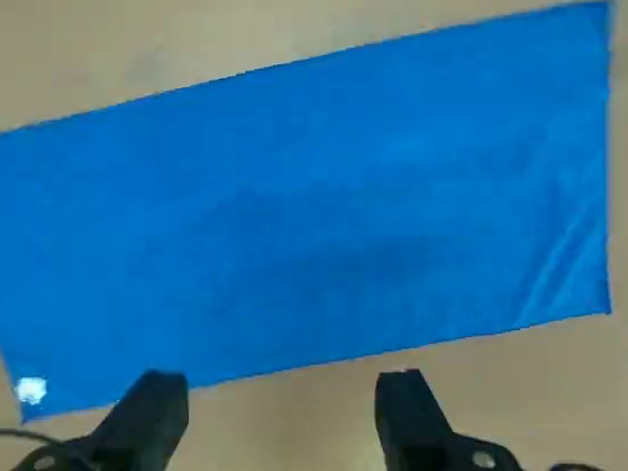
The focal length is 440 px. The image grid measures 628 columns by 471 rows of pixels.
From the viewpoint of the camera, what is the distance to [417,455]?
0.097 metres

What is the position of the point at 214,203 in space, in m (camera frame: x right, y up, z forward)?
(-0.109, 0.035, 0.488)

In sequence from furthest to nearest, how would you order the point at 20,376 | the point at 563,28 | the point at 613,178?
the point at 20,376
the point at 613,178
the point at 563,28

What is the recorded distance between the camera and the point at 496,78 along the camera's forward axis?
1.493 feet

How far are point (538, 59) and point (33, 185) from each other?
0.553m

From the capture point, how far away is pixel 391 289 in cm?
51.4

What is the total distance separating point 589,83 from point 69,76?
1.775 feet

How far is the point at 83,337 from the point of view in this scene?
53.1 centimetres

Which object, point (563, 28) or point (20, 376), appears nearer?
point (563, 28)

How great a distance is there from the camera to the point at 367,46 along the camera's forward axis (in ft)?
1.473

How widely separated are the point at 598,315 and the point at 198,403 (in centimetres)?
50.2

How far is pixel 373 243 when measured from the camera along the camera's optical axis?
500 mm

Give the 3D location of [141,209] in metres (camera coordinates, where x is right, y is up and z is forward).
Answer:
(-0.191, 0.029, 0.490)

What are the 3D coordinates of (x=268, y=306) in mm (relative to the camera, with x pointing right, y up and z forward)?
(-53, -83, 520)

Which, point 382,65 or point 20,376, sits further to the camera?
point 20,376

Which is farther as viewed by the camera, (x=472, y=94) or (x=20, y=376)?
(x=20, y=376)

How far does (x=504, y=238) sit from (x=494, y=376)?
17.8 cm

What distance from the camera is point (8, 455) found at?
0.584m

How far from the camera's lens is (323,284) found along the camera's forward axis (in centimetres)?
51.3

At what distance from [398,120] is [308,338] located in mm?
270

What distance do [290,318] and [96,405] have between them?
0.908ft

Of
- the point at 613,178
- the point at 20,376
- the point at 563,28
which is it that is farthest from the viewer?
the point at 20,376

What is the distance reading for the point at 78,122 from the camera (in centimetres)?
47.0
